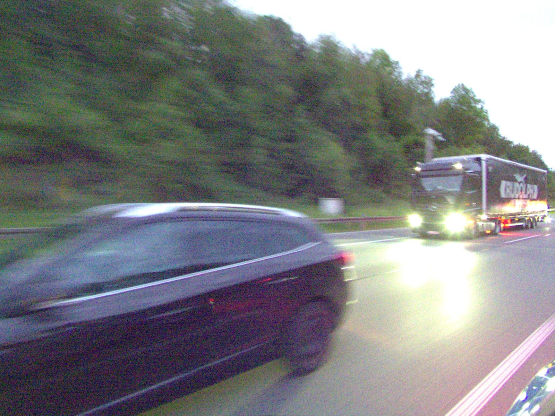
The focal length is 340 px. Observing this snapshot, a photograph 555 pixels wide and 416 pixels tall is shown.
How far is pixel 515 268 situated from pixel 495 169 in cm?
1123

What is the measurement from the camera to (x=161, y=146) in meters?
20.8

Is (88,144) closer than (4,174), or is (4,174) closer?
(4,174)

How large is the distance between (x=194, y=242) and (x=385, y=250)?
29.5 feet

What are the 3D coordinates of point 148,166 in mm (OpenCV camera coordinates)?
(-7838, -2422, 20849)

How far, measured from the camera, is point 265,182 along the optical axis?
31.7 m

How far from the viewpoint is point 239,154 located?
2763cm

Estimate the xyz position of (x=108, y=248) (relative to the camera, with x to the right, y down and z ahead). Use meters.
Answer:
(-1.63, 0.38, 3.31)

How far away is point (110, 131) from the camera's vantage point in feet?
74.9

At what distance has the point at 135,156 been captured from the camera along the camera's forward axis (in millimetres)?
20703

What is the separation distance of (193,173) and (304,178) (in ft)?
40.1

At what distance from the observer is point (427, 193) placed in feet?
54.0

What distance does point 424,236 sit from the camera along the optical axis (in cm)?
1669

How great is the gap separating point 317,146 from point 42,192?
21.3 meters

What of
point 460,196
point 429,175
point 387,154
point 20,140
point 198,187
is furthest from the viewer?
point 387,154

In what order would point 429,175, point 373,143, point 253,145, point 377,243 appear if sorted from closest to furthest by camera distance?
point 377,243 < point 429,175 < point 253,145 < point 373,143

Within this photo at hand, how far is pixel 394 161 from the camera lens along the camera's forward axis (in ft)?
150

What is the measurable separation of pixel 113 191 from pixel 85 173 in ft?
10.1

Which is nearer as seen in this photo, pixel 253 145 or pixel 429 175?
pixel 429 175

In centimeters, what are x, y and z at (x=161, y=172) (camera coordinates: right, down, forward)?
(-695, -202, 2039)

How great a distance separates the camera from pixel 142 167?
20.3 meters

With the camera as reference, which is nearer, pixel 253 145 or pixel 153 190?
pixel 153 190

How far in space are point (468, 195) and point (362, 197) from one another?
19.7 meters
